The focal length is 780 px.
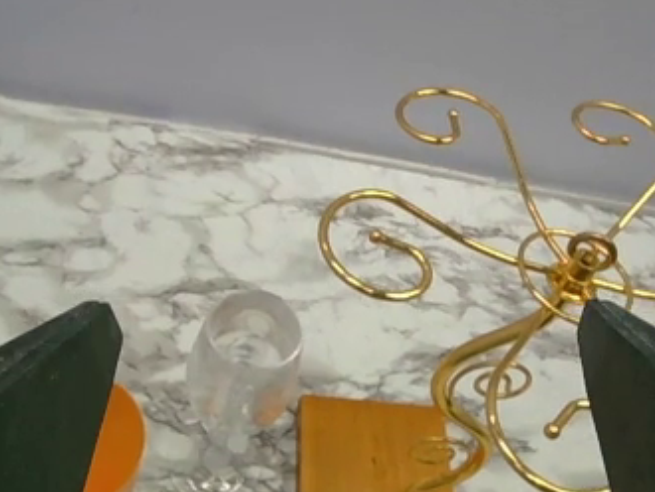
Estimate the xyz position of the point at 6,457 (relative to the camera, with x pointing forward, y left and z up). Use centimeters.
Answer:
(11.0, 4.4, -2.9)

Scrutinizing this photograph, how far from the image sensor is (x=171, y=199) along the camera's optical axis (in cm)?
75.5

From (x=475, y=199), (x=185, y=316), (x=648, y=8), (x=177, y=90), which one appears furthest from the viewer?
(x=475, y=199)

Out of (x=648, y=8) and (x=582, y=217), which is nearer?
(x=648, y=8)

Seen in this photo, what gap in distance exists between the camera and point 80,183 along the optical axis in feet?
2.436

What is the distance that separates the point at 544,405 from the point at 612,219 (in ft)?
0.984

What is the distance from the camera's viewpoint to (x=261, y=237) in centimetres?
75.1

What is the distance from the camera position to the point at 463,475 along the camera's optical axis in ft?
1.611

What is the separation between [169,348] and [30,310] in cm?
11.4

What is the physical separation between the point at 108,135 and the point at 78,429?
69.6 cm

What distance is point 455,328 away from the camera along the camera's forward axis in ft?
2.401

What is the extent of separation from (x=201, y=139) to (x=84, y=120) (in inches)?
4.61

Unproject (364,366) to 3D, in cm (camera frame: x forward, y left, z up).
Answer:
(68.2, -3.3, -10.4)

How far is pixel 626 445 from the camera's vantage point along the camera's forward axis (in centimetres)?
12.1

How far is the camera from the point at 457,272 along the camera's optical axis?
0.780 meters

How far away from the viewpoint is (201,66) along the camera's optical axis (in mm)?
783

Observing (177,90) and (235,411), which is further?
(177,90)
